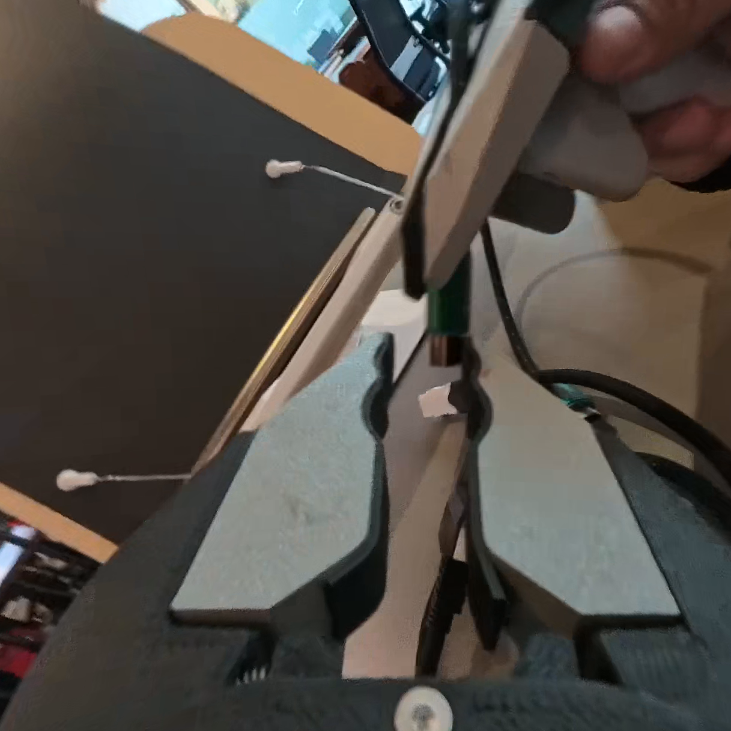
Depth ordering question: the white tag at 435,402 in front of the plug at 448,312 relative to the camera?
no

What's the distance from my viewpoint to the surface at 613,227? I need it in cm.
28.2 cm

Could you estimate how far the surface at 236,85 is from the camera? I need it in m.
0.362 m

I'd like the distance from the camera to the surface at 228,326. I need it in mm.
313 mm

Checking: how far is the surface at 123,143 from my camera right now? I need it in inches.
13.7 in

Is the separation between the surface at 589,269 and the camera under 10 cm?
no

